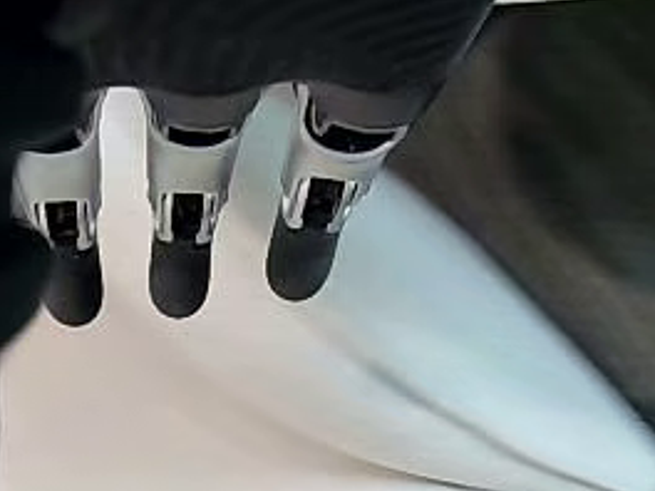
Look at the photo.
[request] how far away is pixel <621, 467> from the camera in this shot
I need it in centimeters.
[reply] Somewhere near 44.1 centimeters.
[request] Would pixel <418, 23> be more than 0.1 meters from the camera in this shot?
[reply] No.
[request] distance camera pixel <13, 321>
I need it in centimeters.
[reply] I'd estimate 5.7 centimeters.
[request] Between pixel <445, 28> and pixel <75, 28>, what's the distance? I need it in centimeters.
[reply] Straight line: 4.0 centimeters.
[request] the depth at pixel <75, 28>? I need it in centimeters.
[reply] It's 5.6 centimeters away.
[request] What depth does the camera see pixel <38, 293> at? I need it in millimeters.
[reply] Somewhere near 60 millimeters.
